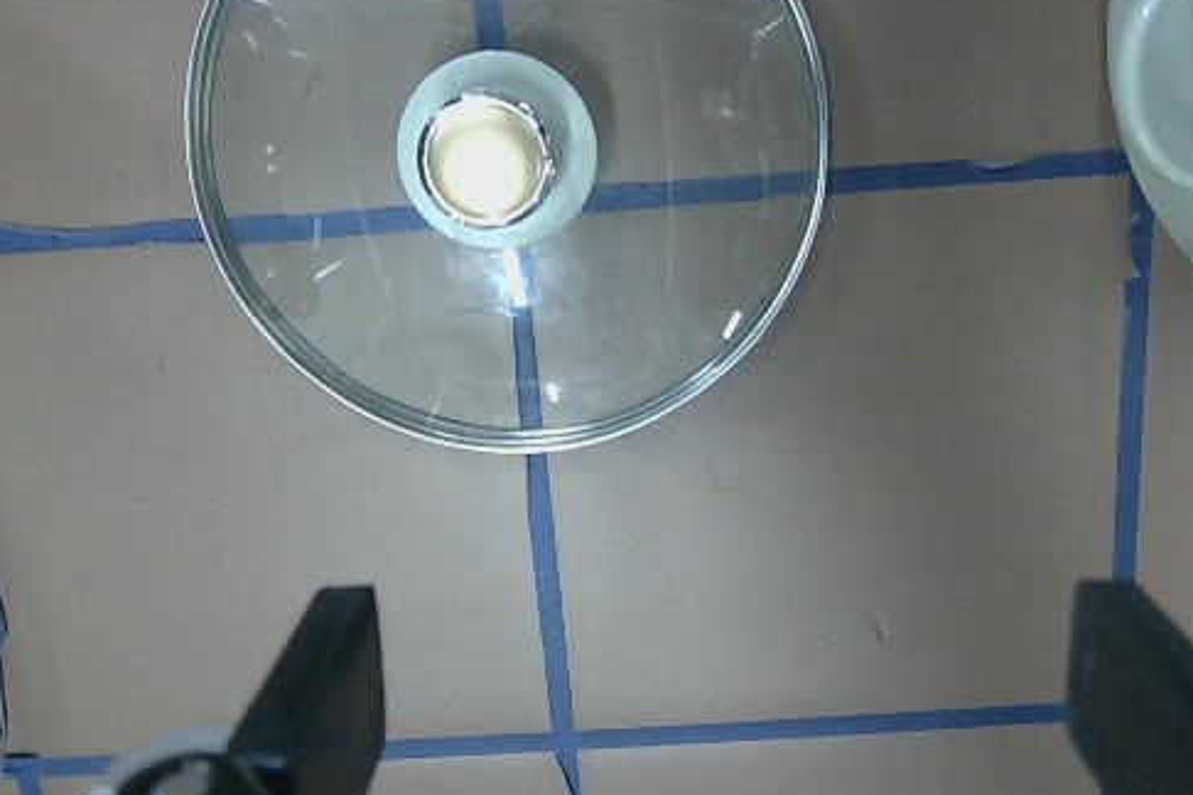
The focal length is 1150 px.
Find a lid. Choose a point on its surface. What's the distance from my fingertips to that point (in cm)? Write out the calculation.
Where the fingertips would meet: at (723, 611), depth ~ 15.9 cm
Lid: at (509, 101), depth ~ 37.1 cm
Ahead = object depth - fingertip depth = 37.1 - 15.9 = 21.2 cm
Right of the fingertips ~ -5.4 cm
Down from the fingertips ~ -11.3 cm
Straight-line distance = sqrt(ahead**2 + right**2 + down**2) = sqrt(21.2**2 + (-5.4)**2 + (-11.3)**2) = 24.6 cm
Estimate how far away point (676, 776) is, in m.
0.501
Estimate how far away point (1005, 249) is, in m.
0.438
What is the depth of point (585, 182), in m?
0.396
